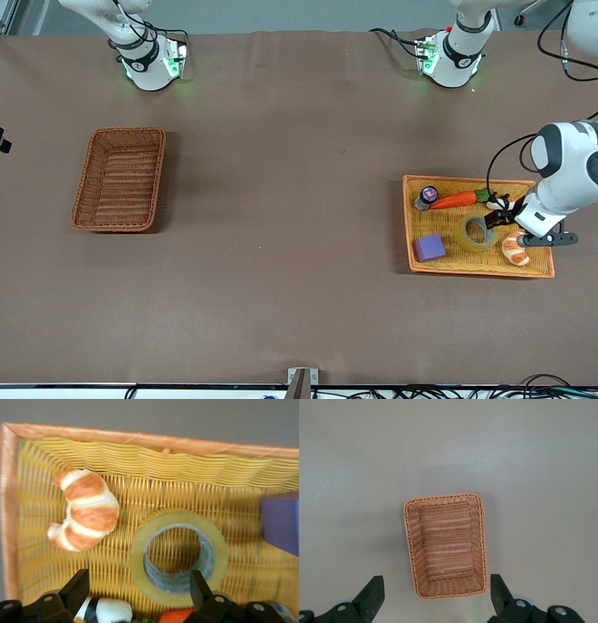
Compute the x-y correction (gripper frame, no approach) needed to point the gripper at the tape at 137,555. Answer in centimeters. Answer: 0.5 centimetres left and 1.2 centimetres up
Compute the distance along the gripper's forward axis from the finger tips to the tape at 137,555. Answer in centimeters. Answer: 3.8 centimetres
